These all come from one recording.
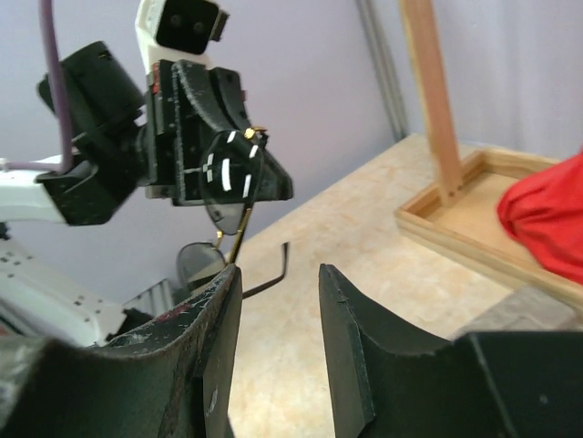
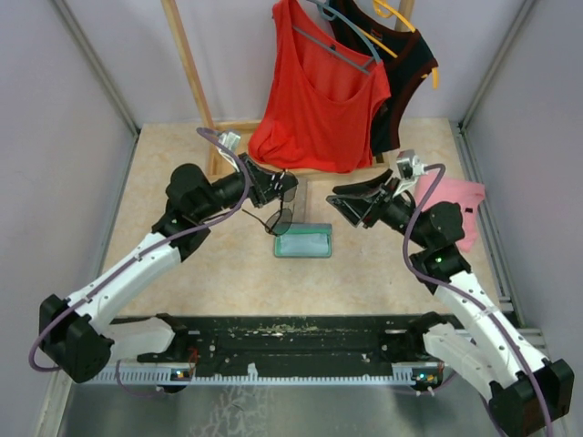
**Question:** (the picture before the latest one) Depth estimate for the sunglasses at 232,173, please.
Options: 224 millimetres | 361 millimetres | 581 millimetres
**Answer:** 224 millimetres

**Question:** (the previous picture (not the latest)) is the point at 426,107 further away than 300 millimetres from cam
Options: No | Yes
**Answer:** Yes

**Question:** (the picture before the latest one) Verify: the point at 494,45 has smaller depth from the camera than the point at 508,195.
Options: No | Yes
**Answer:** No

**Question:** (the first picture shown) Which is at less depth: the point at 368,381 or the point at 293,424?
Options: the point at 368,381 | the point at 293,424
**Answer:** the point at 368,381

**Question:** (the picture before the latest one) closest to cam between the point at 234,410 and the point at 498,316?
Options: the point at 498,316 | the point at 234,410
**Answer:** the point at 498,316

